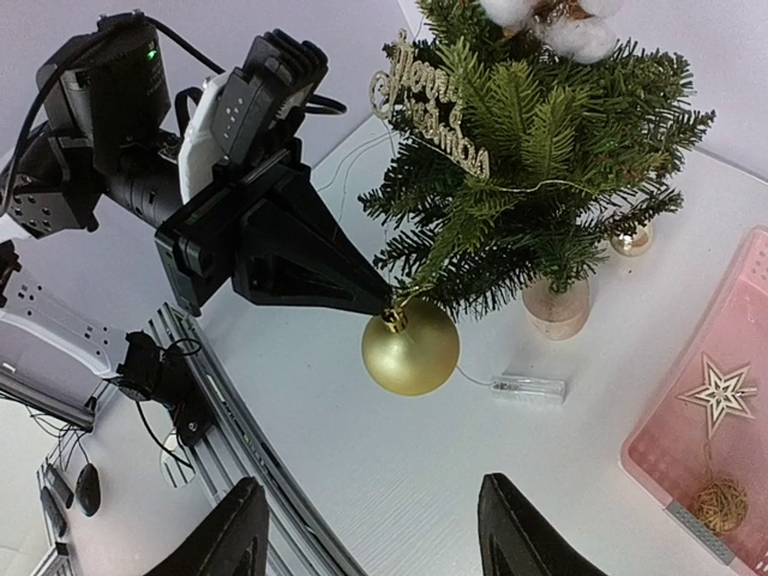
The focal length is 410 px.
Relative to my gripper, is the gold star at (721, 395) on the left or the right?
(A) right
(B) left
A
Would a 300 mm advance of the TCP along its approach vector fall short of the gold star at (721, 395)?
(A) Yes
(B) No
B
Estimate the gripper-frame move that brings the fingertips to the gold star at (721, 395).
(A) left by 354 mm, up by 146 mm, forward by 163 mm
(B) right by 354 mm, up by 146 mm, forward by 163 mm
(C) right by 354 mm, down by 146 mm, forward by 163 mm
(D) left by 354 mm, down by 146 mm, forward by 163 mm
C
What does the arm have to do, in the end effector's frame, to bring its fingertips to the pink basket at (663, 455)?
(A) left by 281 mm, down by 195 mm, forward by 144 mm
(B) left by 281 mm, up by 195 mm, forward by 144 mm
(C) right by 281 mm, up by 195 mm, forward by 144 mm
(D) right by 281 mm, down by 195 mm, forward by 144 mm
D
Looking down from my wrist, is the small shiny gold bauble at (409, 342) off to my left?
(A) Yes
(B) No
B
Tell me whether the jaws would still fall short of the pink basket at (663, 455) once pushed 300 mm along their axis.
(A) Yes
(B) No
B
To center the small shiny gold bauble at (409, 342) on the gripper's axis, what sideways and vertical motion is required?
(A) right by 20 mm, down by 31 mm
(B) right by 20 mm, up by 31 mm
A
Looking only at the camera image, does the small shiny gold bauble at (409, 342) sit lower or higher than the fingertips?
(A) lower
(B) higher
B
